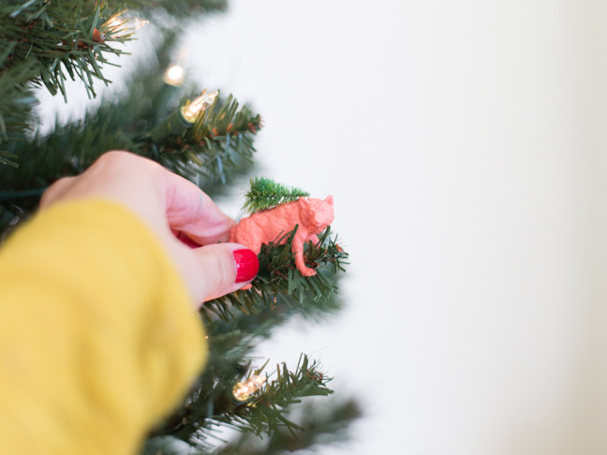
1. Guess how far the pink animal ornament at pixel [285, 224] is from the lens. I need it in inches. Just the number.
14.0
